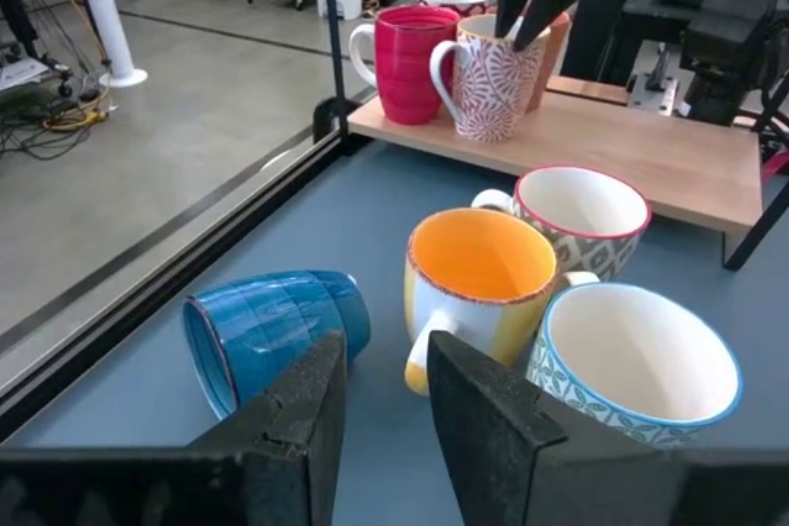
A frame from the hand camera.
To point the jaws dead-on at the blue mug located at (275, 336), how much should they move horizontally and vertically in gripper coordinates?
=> left 4.9 centimetres, then down 6.9 centimetres
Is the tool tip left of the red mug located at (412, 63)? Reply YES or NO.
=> YES
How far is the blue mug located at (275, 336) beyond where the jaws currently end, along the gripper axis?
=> 13.6 centimetres
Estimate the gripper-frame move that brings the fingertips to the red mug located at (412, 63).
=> right 5.7 centimetres, then up 8.7 centimetres, then forward 42.1 centimetres
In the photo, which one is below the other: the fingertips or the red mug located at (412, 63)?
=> the fingertips
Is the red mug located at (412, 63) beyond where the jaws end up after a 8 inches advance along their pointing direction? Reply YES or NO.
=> YES
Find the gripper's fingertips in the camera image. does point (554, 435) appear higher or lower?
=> lower
